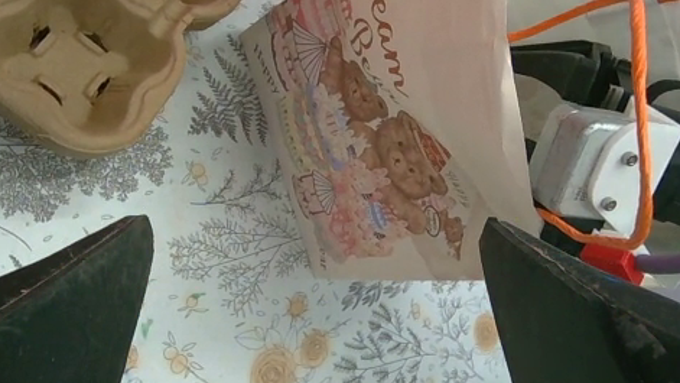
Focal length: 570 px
The bag at (383, 71): how far in front of the fingers, along the direction the hand points?
That'd be 17.3 centimeters.
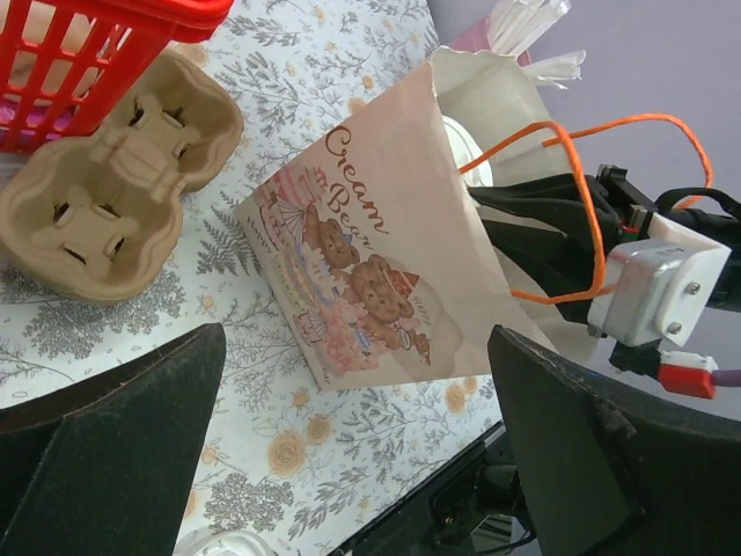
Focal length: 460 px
The bag at (366, 234): how far in front of the fingers, along the direction the hand points?
That'd be 16.1 centimeters.
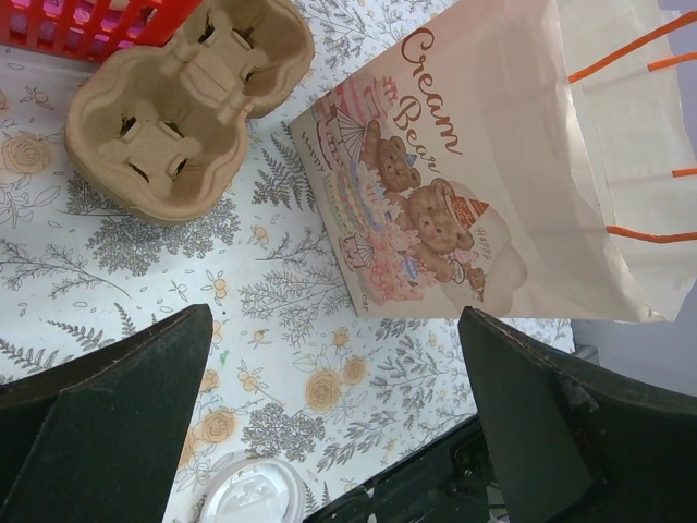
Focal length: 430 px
The bag at (463, 193): how far in front of the fingers, along the direction the hand points?
That'd be 13.7 centimeters.
